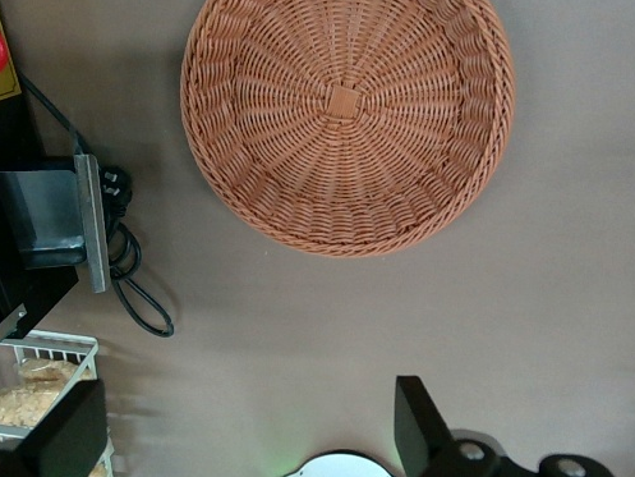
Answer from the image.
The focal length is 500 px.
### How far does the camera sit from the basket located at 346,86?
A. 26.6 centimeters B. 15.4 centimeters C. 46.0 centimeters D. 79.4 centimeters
C.

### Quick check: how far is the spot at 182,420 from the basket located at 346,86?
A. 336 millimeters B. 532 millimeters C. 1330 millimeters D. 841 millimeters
B.

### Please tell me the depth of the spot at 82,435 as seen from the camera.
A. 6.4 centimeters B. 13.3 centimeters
B.

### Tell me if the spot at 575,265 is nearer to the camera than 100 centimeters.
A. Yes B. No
A.

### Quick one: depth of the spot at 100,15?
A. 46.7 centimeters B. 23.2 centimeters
A.

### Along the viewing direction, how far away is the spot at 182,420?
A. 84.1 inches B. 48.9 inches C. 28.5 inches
C.

